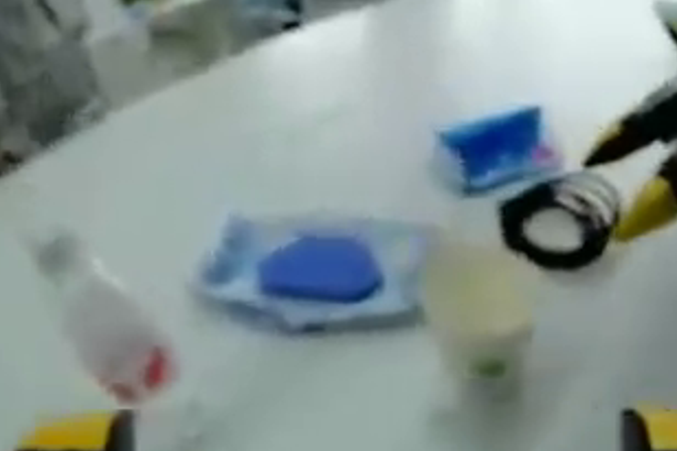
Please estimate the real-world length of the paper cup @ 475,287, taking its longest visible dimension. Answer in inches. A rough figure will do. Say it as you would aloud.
Four inches.
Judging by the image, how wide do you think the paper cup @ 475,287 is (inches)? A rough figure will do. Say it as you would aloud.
Two inches.
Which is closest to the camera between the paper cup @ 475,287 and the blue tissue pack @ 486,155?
The paper cup.
